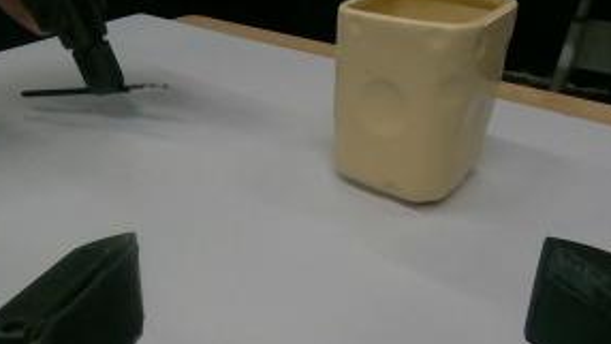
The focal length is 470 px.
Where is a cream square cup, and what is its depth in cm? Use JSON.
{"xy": [421, 33], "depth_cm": 22.8}
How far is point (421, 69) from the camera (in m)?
0.238
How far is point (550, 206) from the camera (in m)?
0.293
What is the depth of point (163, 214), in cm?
29.9
